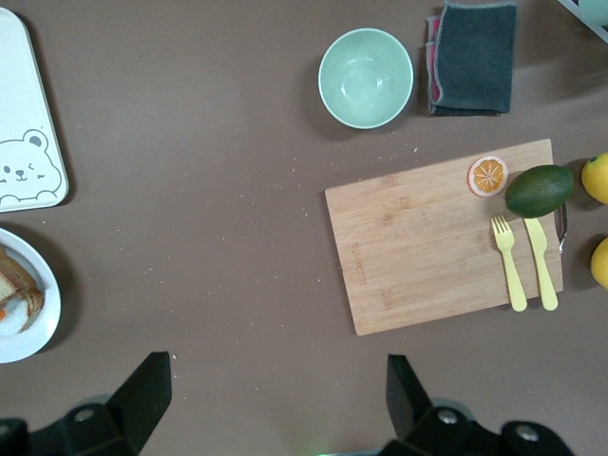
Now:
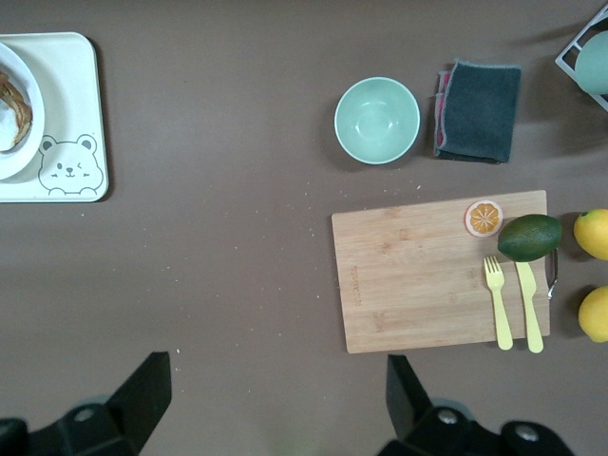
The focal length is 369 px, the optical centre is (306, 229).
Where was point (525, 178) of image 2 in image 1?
[528, 127]
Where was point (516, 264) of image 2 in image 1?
[525, 221]
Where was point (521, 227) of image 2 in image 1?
[531, 181]
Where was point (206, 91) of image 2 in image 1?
[167, 65]
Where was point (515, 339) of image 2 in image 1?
[529, 299]
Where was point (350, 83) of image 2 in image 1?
[330, 38]
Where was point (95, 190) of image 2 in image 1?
[54, 192]
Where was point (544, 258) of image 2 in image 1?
[554, 212]
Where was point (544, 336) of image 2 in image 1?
[558, 292]
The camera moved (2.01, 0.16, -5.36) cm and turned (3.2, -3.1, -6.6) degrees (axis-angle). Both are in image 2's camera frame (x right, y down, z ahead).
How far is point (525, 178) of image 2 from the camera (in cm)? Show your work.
Match in image 1: (528, 127)
Lens distortion: small
With the camera's turn undone = (528, 127) rotated by (-3.2, 3.1, 6.6) degrees = (563, 173)
Disparity in x = 563 - 525 = 38 px
Pixels from centre = 563 - 306 = 257 px
Depth = (focal length * move right - pixels from centre * move ahead) / disparity = (369 * 2.01 - 257 * (-5.36)) / 38 = (741.69 - (-1377.52)) / 38 = 2119.21 / 38 = 55.8 cm
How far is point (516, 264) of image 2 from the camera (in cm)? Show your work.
Match in image 1: (525, 221)
Lens distortion: small
With the camera's turn undone = (525, 221) rotated by (-3.2, 3.1, 6.6) degrees = (552, 269)
Disparity in x = 552 - 516 = 36 px
Pixels from centre = 552 - 306 = 246 px
Depth = (focal length * move right - pixels from centre * move ahead) / disparity = (369 * 2.01 - 246 * (-5.36)) / 36 = (741.69 - (-1318.56)) / 36 = 2060.25 / 36 = 57.2 cm
